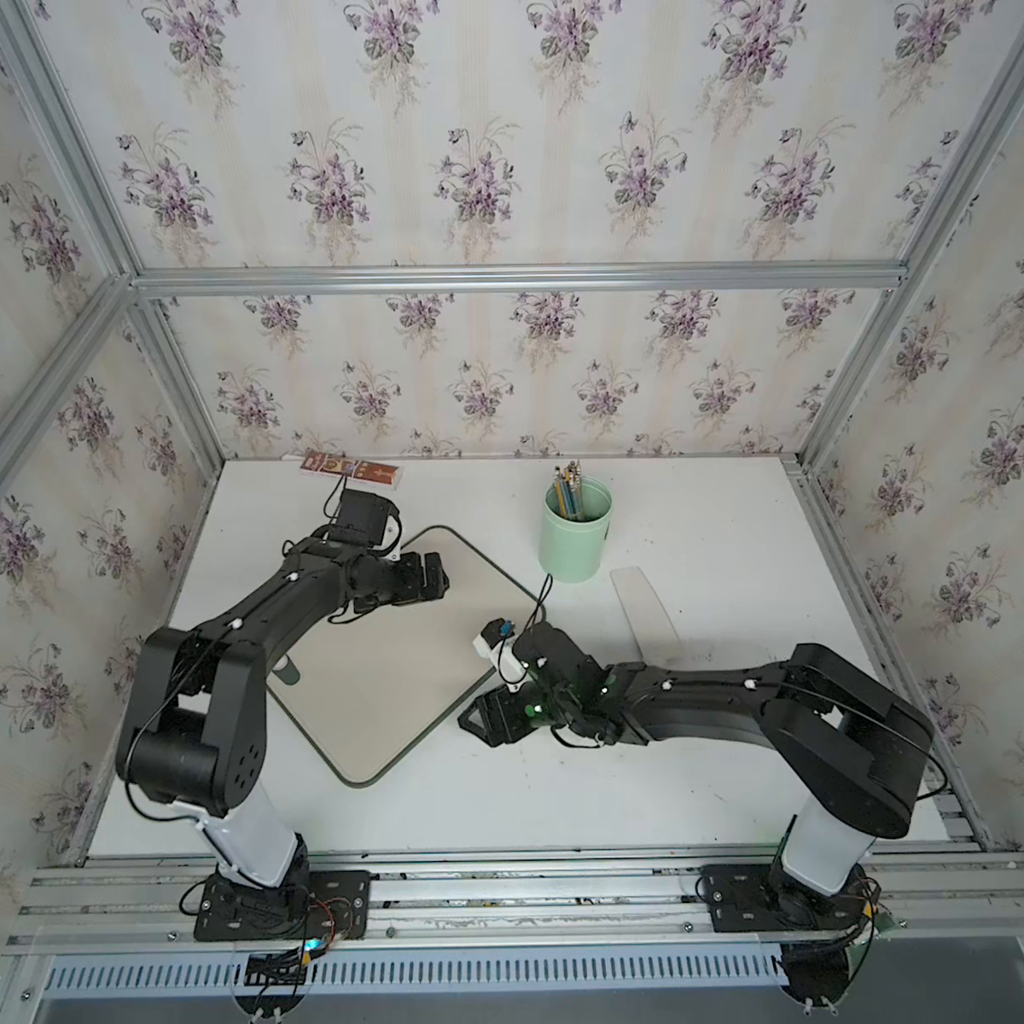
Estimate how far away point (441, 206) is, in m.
0.918
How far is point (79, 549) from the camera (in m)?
0.880
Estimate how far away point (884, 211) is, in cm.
92.2
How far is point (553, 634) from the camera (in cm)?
69.9
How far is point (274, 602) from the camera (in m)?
0.564
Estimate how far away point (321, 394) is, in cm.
116.7
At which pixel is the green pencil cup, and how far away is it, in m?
(571, 549), 1.016 m
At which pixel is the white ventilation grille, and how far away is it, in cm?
(57, 976), 70.3 cm
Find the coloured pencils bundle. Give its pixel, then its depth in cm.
(567, 483), 95.4 cm
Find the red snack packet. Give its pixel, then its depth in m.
(315, 462), 1.205 m
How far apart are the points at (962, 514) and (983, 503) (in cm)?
3.8
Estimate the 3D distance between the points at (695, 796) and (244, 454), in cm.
101.0
